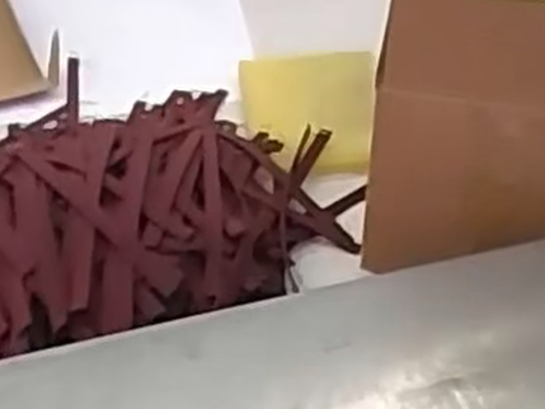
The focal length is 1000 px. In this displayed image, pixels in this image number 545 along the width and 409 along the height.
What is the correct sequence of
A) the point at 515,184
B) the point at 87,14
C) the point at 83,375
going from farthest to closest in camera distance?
the point at 87,14 > the point at 515,184 > the point at 83,375

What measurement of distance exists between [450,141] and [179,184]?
1.002ft

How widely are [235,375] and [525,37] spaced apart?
348 mm

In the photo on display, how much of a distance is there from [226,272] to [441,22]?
303 millimetres

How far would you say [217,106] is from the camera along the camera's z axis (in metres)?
1.308

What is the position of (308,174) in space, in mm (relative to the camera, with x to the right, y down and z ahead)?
(40, -34, 1122)

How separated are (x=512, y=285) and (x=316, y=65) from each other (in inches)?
23.75

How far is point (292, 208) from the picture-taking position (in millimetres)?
1066

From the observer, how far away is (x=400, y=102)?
85.5 centimetres

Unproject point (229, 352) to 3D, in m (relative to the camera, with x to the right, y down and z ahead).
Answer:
(-0.031, 0.107, 0.733)

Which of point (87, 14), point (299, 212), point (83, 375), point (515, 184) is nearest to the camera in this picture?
point (83, 375)

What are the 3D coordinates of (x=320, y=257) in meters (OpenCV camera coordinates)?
(0.049, 0.053, 1.012)

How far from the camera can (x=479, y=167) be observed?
893 mm

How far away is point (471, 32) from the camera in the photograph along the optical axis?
2.606ft

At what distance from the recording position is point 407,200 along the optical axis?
94.6 centimetres

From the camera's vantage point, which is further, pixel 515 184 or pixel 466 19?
pixel 515 184

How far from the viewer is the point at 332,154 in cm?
116.5

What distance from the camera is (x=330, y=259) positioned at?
3.320 feet

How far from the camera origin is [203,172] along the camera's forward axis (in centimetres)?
106.6

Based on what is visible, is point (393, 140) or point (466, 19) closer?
point (466, 19)

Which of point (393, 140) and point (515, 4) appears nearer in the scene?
point (515, 4)

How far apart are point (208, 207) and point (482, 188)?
0.897 feet

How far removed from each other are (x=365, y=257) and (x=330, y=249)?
3.6cm
